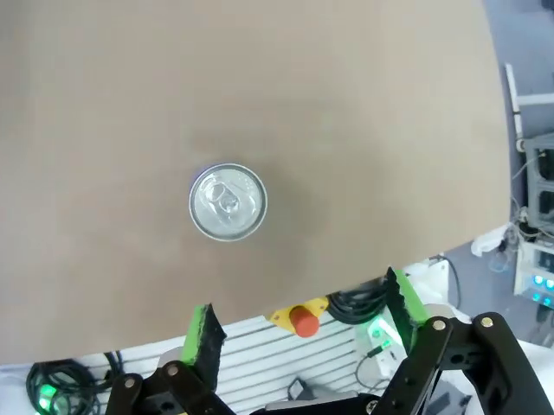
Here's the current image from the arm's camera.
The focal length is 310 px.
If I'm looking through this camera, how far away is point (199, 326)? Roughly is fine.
Point (199, 326) appears at a camera distance of 5 in.
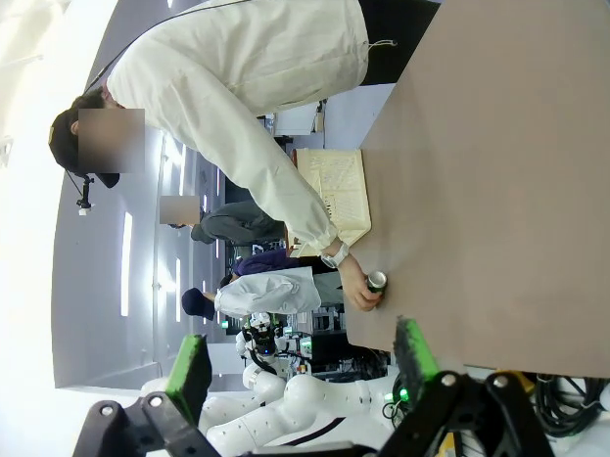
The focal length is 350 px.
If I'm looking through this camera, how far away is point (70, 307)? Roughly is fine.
Point (70, 307) appears at a camera distance of 84 in.
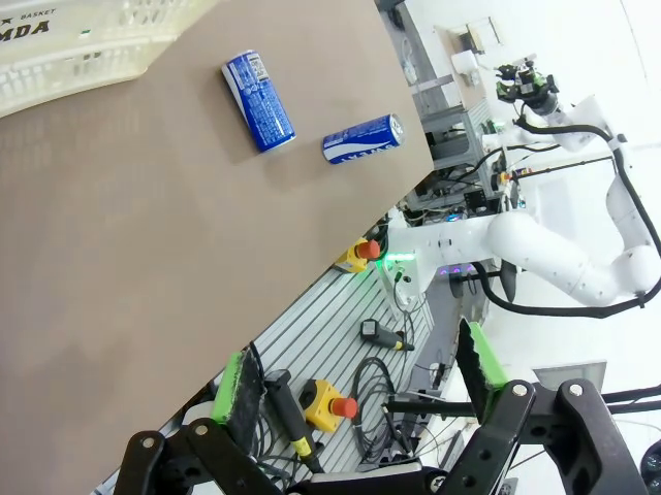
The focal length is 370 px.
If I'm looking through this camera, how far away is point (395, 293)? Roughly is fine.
Point (395, 293) appears at a camera distance of 40 in.
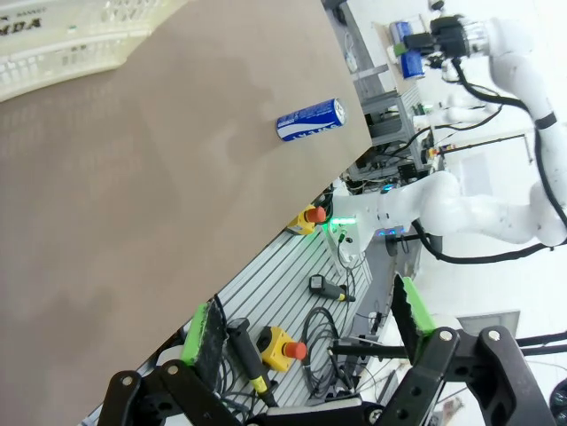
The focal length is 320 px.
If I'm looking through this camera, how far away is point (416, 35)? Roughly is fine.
Point (416, 35) appears at a camera distance of 21 in.
